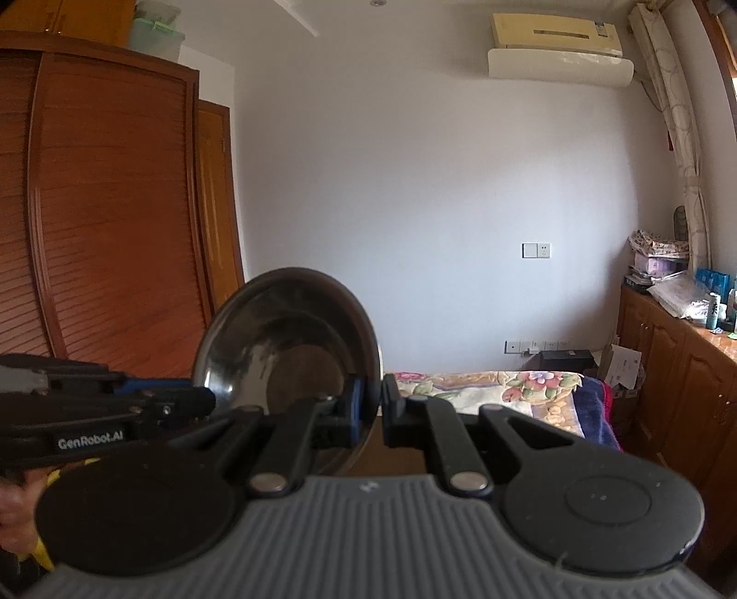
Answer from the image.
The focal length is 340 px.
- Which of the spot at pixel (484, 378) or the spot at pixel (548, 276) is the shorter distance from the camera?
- The spot at pixel (484, 378)
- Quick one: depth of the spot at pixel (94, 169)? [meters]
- Approximately 0.70 m
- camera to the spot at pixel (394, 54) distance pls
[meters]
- Approximately 1.63 m
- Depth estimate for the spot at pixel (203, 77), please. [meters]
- Approximately 1.64 m
